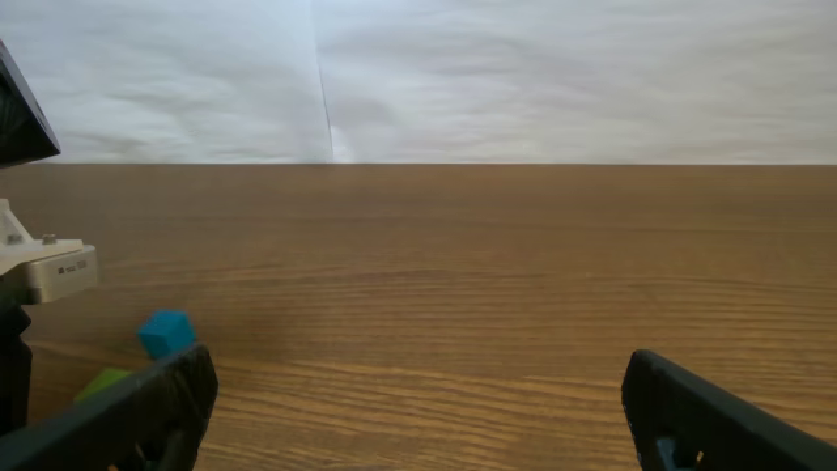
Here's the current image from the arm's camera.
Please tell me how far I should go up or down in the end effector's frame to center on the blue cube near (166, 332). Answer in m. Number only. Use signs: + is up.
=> -0.15
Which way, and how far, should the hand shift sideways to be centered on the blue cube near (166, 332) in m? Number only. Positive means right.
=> -0.20
